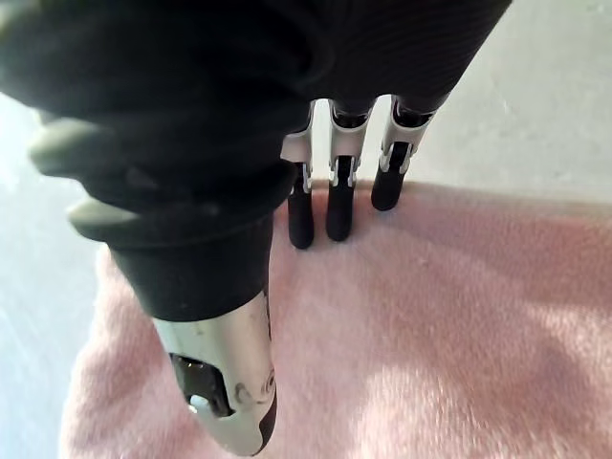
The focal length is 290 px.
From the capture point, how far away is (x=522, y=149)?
143 millimetres

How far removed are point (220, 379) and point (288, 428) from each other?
113 mm

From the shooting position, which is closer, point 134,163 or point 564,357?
point 134,163

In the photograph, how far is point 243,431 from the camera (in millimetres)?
76

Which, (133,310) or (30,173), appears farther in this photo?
(30,173)

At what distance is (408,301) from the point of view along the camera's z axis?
0.483 ft

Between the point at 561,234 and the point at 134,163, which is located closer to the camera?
the point at 134,163

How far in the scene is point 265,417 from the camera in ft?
0.25

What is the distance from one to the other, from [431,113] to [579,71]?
0.322 feet

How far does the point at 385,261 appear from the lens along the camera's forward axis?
15.4 centimetres

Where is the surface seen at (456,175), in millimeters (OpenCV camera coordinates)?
(82, -34, 150)

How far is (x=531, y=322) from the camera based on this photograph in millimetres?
131

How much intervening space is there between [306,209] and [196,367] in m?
0.10

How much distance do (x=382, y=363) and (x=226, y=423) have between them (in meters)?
0.10

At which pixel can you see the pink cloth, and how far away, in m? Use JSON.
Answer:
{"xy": [430, 334], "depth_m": 0.142}

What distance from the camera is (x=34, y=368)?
0.22m

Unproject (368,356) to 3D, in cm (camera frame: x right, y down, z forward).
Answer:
(3.6, 6.0, 14.9)

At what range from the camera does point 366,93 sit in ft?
0.24
